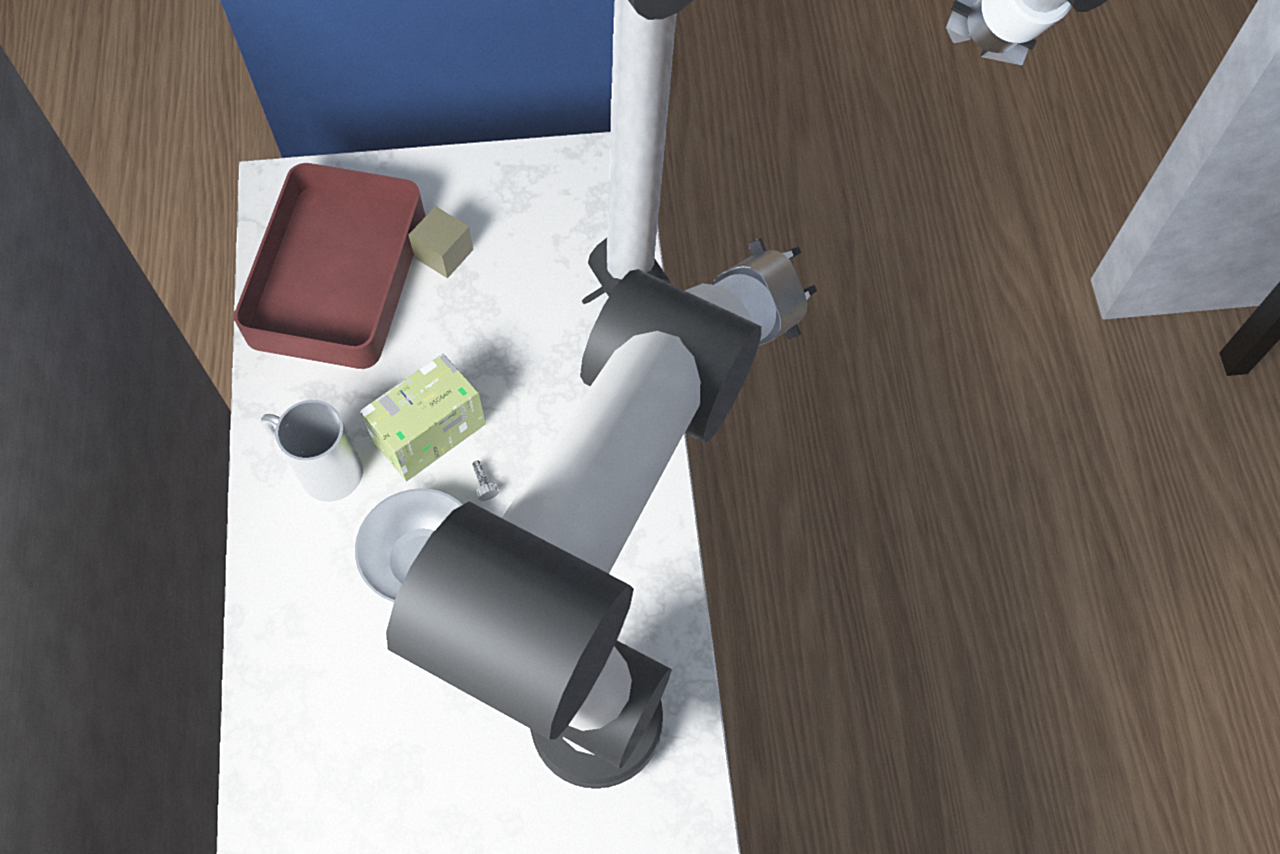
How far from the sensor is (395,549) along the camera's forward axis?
4.651ft

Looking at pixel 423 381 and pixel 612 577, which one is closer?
pixel 612 577

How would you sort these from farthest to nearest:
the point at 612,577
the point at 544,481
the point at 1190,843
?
the point at 1190,843
the point at 544,481
the point at 612,577

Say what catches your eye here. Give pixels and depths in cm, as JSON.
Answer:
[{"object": "cube", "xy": [441, 242], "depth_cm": 153.2}, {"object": "mug", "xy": [312, 439], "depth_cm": 144.4}]

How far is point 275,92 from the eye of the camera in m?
1.83

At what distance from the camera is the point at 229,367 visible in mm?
2467

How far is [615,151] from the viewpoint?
1.15 m

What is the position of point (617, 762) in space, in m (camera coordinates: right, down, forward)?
(-0.020, 0.303, 1.182)

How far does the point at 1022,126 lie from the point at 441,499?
179.8cm

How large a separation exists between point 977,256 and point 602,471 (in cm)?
189.5

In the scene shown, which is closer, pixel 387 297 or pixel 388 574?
pixel 388 574

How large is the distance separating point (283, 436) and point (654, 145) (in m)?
0.52

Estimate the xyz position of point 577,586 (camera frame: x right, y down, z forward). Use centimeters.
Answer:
(-3.6, 9.2, 75.1)

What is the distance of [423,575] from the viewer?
74.8 cm

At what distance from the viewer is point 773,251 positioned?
46.44 inches

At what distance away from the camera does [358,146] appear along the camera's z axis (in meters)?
1.95

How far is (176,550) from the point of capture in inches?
74.47

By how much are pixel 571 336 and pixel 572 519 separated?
0.74m
